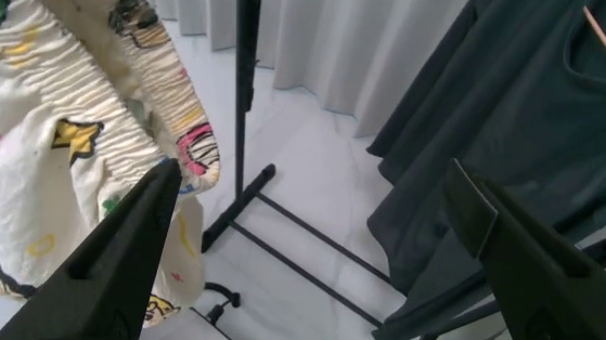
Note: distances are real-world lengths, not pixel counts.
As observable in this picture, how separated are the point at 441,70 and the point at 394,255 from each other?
40.7 cm

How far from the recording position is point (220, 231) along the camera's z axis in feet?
3.648

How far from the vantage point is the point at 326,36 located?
134.3 cm

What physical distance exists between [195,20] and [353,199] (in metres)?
1.095

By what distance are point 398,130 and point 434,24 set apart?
1.561 feet

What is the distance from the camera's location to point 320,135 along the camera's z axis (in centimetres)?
143.9

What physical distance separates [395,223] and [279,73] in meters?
0.949

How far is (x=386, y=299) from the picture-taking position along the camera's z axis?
1089 mm

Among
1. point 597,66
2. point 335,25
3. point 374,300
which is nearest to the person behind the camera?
point 597,66

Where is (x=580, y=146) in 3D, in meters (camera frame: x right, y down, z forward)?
(0.280, -0.023, 0.363)

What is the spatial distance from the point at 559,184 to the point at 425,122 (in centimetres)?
38.0

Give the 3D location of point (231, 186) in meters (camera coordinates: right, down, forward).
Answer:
(-0.254, 0.060, 1.234)

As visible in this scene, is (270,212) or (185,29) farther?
(185,29)

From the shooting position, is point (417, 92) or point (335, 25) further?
point (335, 25)

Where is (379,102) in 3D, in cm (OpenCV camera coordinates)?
(28.8, -25.3, 133.6)

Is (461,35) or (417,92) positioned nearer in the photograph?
(461,35)

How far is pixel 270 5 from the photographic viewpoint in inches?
53.70

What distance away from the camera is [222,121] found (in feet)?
4.604

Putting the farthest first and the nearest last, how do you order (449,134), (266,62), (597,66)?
(266,62), (449,134), (597,66)

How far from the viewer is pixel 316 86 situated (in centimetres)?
152.0

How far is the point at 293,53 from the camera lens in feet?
4.732

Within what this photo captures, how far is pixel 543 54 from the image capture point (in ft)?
1.389

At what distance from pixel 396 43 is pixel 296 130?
49.8 centimetres
